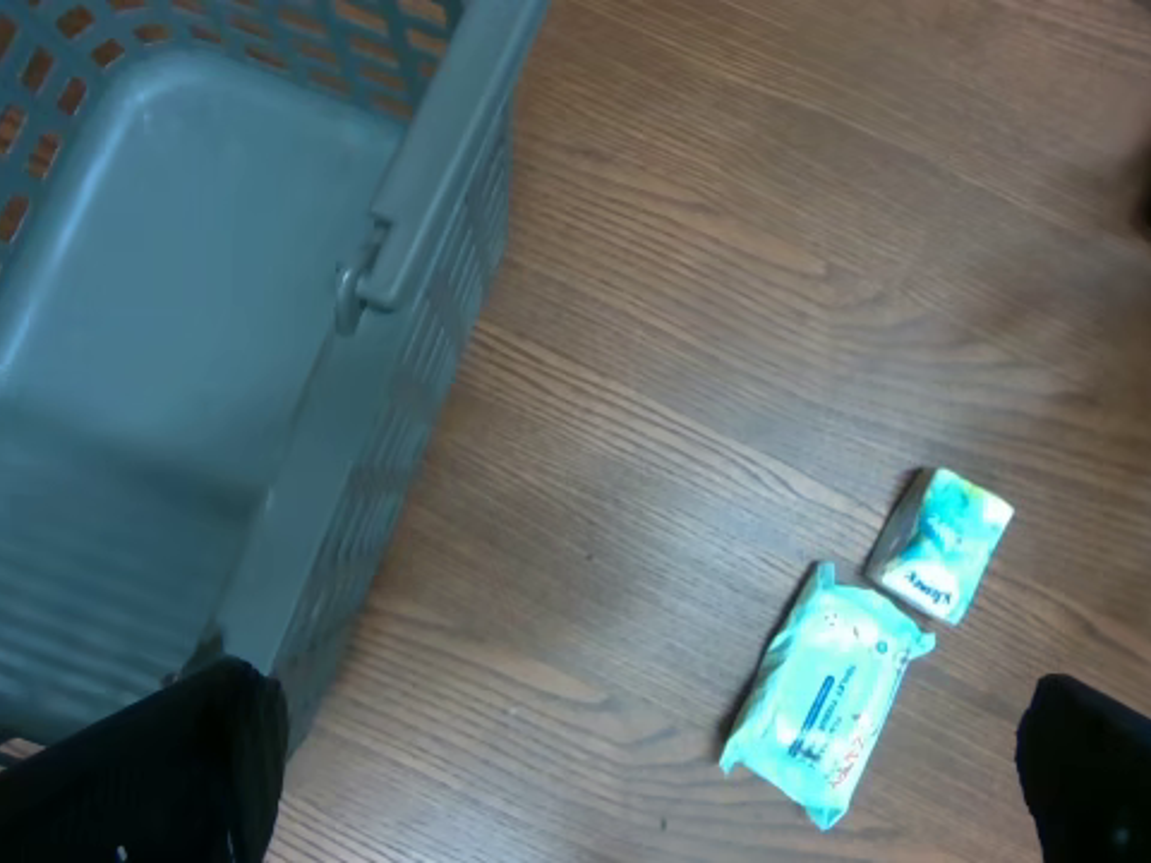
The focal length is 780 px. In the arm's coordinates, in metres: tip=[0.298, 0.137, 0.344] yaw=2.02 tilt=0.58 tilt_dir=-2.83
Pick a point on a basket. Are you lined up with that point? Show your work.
Basket: pixel (193, 178)
Going straight down, the gripper lands at: (589, 566)
Error right in the picture ≈ -0.221 m
Error up in the picture ≈ 0.209 m
Picture right, in the arm's axes = (cos(yaw), sin(yaw)) = (cos(2.02), sin(2.02)) = (-0.434, 0.901)
Picture up, in the arm's axes = (-sin(yaw), cos(yaw)) = (-0.901, -0.434)
Move = error right × picture right + error up × picture up = -0.221 × (-0.434, 0.901) + 0.209 × (-0.901, -0.434) = (-0.092, -0.290) m
New position = tip + move = (0.298, 0.137) + (-0.092, -0.290) = (0.206, -0.153) m
Length of the move = √((-0.092)² + (-0.290)²) = 0.304 m
Lined up (within 0.02 m)? 0.304 ≥ 0.02, so no
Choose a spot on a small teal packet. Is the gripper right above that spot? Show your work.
Small teal packet: pixel (847, 643)
Going straight down, the gripper lands at: (589, 566)
Error right in the picture ≈ 0.141 m
Error up in the picture ≈ -0.040 m
Picture right, in the arm's axes = (cos(yaw), sin(yaw)) = (cos(2.02), sin(2.02)) = (-0.434, 0.901)
Picture up, in the arm's axes = (-sin(yaw), cos(yaw)) = (-0.901, -0.434)
Move = error right × picture right + error up × picture up = 0.141 × (-0.434, 0.901) + (-0.040) × (-0.901, -0.434) = (-0.025, 0.144) m
New position = tip + move = (0.298, 0.137) + (-0.025, 0.144) = (0.273, 0.281) m
Length of the move = √((-0.025)² + 0.144²) = 0.146 m
Lined up (within 0.02 m)? 0.146 ≥ 0.02, so no
